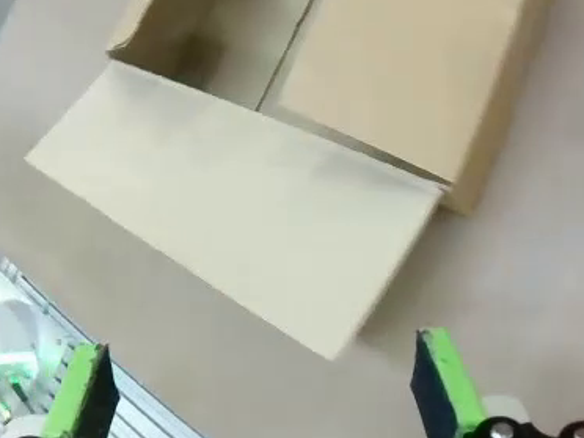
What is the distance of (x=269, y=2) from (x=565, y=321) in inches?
16.31

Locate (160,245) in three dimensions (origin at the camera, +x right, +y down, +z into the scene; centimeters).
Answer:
(-8.9, 1.9, 38.2)

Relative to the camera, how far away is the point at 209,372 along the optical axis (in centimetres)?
51.6

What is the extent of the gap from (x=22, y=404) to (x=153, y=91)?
548mm

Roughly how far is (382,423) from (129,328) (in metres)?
0.28

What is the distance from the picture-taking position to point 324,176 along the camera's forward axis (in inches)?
15.02

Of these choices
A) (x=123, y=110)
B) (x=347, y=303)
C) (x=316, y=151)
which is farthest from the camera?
(x=123, y=110)

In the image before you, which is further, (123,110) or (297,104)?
(123,110)

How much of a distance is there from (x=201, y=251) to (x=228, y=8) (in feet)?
1.07

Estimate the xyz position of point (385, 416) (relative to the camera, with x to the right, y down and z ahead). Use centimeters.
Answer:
(7.7, 16.0, 43.9)

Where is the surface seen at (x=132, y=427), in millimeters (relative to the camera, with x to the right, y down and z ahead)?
(-209, 284, 710)

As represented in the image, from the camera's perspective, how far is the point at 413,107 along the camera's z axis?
1.145 ft

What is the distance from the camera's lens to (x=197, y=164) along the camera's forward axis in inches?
16.49

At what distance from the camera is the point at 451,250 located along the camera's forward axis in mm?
440

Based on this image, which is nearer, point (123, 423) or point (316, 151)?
point (316, 151)

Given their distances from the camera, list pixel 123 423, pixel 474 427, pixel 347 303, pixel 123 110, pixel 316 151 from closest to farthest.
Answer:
pixel 474 427 → pixel 347 303 → pixel 316 151 → pixel 123 110 → pixel 123 423

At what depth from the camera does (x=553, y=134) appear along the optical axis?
418mm

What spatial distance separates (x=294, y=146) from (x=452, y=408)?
30.5 centimetres

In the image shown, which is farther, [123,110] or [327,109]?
[123,110]

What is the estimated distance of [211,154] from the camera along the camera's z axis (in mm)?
420

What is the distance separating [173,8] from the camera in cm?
53.8

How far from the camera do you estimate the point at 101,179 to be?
0.43m
